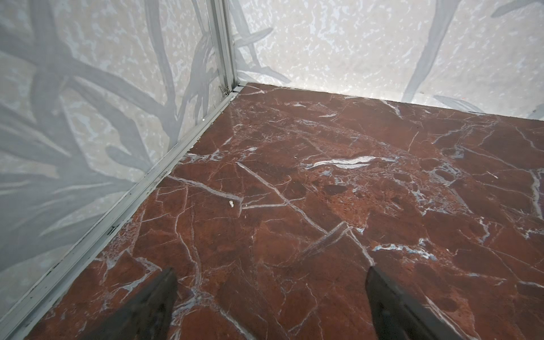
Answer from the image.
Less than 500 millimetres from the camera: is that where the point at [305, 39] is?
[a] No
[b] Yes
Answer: [b]
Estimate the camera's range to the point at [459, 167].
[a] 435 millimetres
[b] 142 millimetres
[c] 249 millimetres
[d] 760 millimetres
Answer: [c]
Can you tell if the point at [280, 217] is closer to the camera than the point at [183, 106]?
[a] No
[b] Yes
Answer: [b]
